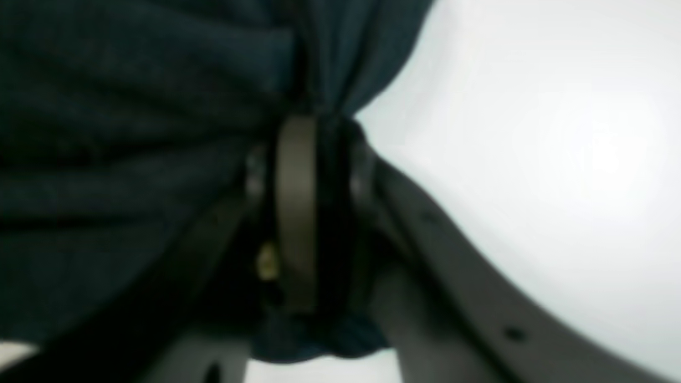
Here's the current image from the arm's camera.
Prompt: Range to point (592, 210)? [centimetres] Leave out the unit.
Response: 14.7

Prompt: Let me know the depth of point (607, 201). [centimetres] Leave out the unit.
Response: 14.7

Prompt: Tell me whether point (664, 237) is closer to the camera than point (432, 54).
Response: No.

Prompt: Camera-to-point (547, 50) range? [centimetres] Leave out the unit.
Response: 12.5

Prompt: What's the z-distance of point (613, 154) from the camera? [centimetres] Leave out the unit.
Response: 14.0

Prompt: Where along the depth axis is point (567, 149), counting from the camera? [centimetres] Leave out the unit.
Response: 13.8

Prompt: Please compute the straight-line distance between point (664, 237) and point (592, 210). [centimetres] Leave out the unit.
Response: 3.0

